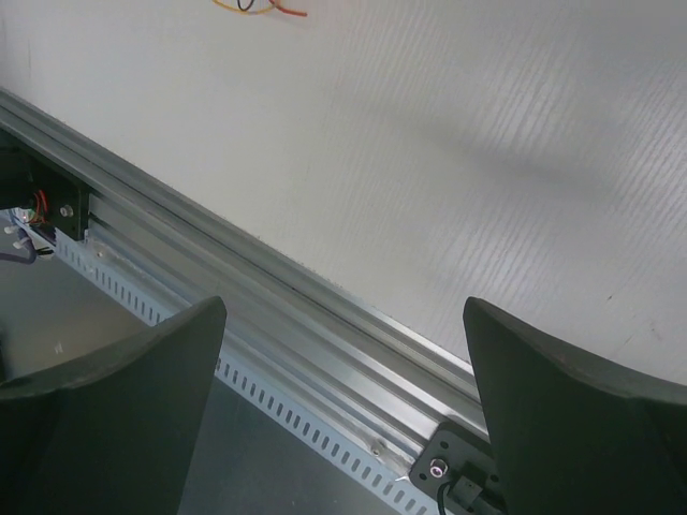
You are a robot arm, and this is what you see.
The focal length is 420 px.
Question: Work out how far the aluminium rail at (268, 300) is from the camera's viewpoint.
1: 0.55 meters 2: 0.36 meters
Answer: 2

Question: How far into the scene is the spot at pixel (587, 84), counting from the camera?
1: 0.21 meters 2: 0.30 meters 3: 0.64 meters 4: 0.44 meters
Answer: 1

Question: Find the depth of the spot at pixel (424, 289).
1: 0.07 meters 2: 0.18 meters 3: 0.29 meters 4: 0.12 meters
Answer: 3

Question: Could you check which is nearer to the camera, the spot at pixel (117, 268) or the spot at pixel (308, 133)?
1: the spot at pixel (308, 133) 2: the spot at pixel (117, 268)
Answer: 1

